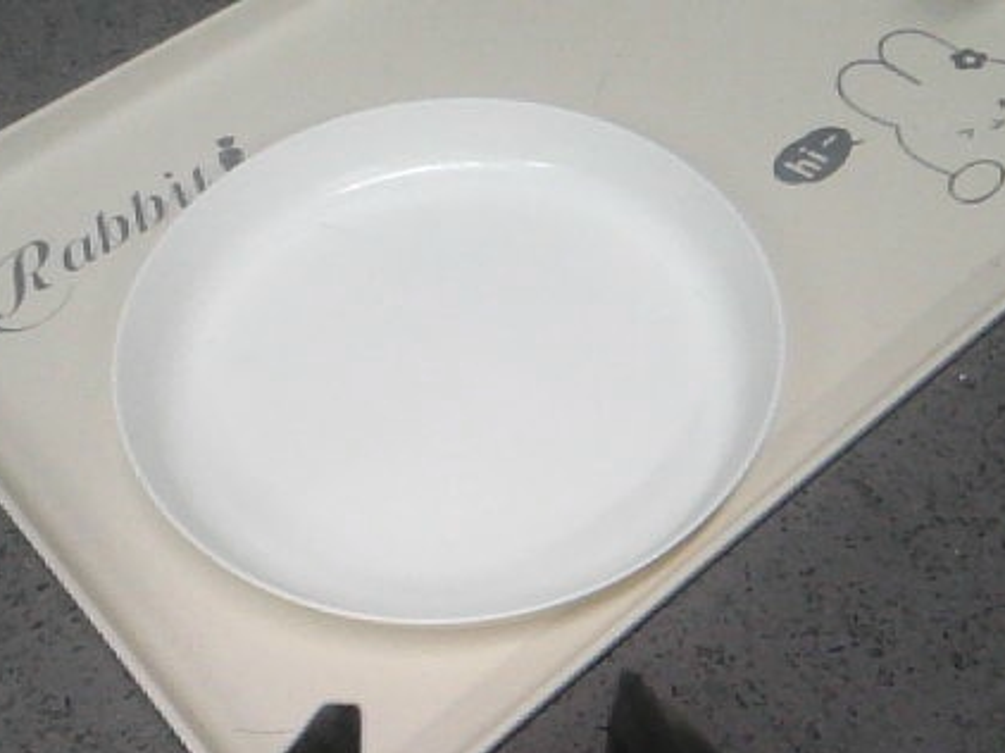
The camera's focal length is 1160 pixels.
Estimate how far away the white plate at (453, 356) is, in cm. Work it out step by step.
Real size ~ 18.2 cm
Opposite edges: (115, 362), (779, 362)
Apparent size = 779 - 115 = 664 px
Distance = focal length * real size / apparent size = 1160 * 18.2 / 664 = 31.8 cm
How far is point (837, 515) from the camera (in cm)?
31.1
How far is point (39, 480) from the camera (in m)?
0.33
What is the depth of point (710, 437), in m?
0.32
